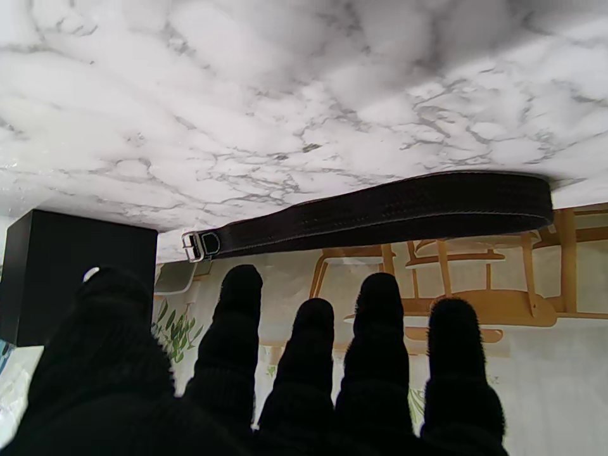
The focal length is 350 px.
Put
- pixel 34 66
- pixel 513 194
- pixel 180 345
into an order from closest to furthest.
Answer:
1. pixel 34 66
2. pixel 513 194
3. pixel 180 345

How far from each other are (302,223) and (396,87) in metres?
0.20

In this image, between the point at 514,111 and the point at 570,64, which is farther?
the point at 514,111

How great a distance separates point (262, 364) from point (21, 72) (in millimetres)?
670

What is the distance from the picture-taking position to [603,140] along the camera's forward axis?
0.23 m

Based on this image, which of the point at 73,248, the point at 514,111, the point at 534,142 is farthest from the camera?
the point at 73,248

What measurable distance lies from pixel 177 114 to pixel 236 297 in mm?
114

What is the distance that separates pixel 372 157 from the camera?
0.25 meters

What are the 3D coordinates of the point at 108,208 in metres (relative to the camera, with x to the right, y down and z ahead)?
(-0.212, -0.021, 0.365)

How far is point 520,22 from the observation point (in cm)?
13.6

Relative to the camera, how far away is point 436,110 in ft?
0.64

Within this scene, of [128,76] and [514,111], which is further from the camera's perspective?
[514,111]

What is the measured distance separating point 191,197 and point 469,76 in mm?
251

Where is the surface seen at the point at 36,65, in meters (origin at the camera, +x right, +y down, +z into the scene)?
(-0.118, -0.072, 0.148)

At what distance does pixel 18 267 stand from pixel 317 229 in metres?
0.34

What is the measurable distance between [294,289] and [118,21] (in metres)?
0.65

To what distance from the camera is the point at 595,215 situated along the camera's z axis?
567 millimetres

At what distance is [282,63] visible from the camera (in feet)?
0.50

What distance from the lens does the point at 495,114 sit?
0.20m

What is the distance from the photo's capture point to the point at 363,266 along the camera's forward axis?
685mm

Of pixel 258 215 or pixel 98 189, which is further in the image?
pixel 258 215

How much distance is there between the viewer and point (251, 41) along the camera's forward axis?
0.14 metres

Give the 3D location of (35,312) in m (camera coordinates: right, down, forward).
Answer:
(-0.287, 0.090, 0.349)
